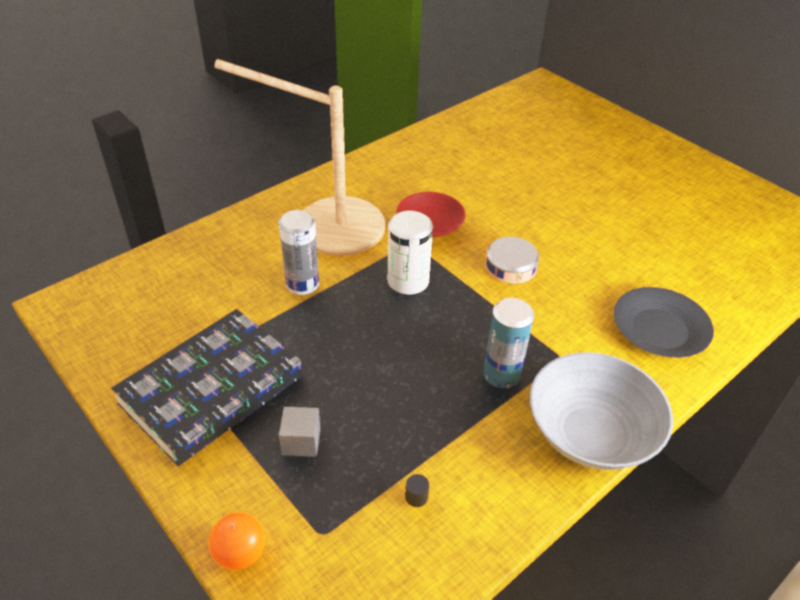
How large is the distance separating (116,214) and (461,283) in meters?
1.895

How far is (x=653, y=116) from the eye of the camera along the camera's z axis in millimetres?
1550

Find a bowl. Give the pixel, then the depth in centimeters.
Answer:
[437, 210], 132.0 centimeters

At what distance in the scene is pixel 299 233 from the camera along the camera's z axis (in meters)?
1.073

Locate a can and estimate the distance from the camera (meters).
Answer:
(512, 260), 1.184 meters

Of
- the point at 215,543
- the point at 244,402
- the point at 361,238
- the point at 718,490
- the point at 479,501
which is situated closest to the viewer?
the point at 215,543

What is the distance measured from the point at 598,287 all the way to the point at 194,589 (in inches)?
46.42

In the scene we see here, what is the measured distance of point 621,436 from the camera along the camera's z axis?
98.4cm

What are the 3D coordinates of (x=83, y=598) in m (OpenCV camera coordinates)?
(-0.728, 0.686, 1.691)

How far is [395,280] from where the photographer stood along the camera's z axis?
1.155 metres

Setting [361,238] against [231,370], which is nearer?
[231,370]

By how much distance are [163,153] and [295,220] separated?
6.883 feet

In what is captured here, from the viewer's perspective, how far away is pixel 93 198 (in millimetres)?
2748

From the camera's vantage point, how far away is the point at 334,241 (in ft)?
4.065

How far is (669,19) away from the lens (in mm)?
1424

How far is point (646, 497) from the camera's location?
1912mm

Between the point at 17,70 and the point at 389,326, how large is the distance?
3.096 m

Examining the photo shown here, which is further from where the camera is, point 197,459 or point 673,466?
point 673,466

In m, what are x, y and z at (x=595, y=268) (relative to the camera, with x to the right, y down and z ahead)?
(0.326, -0.053, 1.228)
